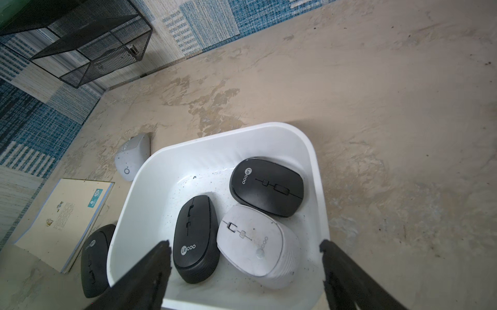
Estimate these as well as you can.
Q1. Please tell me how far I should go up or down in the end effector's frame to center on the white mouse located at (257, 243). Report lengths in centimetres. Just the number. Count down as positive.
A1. +7.1

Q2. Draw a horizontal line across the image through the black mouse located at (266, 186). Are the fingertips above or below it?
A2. below

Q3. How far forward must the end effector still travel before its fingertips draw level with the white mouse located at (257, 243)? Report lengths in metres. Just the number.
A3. 0.060

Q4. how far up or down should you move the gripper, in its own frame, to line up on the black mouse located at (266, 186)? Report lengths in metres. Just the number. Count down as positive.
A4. +0.040

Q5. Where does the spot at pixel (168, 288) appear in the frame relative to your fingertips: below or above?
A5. below

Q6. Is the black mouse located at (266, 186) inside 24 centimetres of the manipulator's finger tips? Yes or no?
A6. yes

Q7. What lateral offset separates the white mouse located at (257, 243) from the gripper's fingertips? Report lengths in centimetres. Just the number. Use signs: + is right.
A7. +1.2

